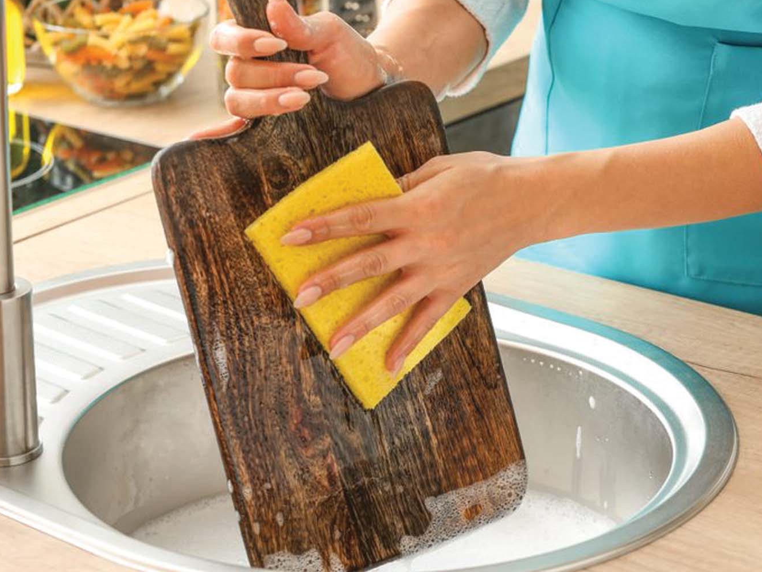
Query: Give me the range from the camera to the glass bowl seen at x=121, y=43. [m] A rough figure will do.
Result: The distance between the camera and the glass bowl seen at x=121, y=43 comes out to 2.1m.
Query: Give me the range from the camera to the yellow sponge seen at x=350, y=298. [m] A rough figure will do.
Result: The distance between the camera and the yellow sponge seen at x=350, y=298 comes out to 1.4m.
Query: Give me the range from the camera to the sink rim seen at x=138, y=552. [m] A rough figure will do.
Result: The distance between the camera and the sink rim seen at x=138, y=552 comes out to 1.3m.
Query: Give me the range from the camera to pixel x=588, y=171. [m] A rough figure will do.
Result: The distance between the camera and pixel x=588, y=171 comes out to 1.5m.
